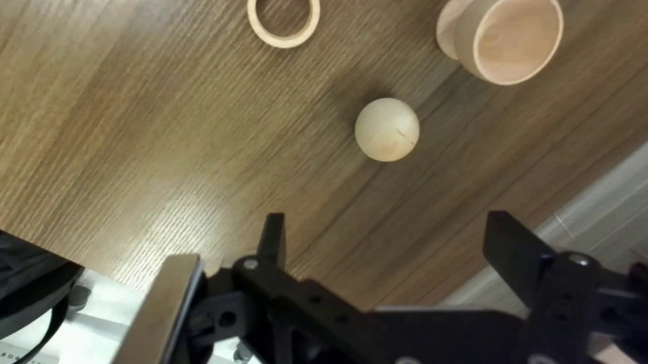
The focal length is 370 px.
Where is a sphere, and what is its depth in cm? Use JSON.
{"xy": [387, 129], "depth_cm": 22.8}
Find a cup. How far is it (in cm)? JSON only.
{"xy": [517, 40], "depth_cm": 19.8}
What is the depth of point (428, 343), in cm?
8.1
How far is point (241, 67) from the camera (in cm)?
23.5
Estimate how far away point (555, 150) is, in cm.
29.2
